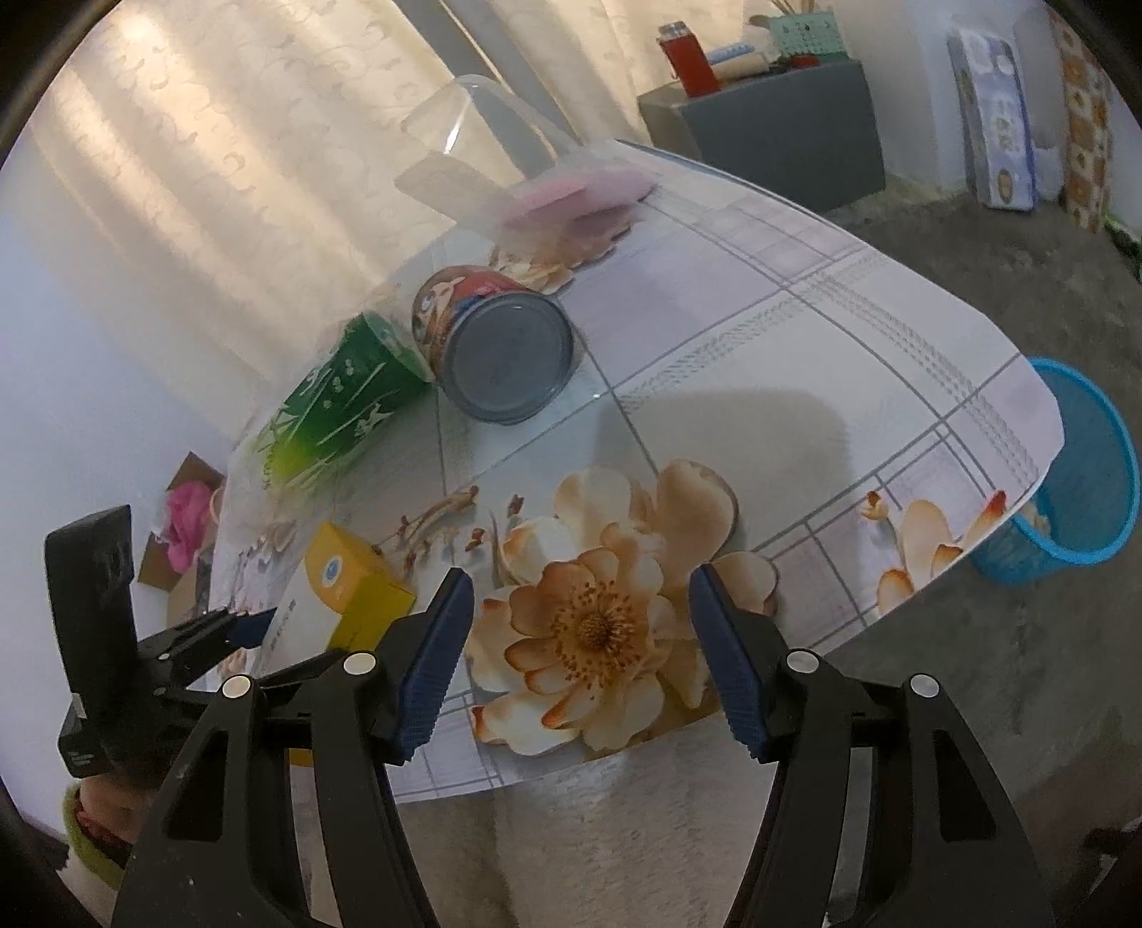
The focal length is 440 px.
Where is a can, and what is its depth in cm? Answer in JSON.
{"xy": [497, 343], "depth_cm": 17.4}
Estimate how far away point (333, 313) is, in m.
1.033
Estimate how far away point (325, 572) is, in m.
0.172
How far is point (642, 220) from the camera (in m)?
0.265
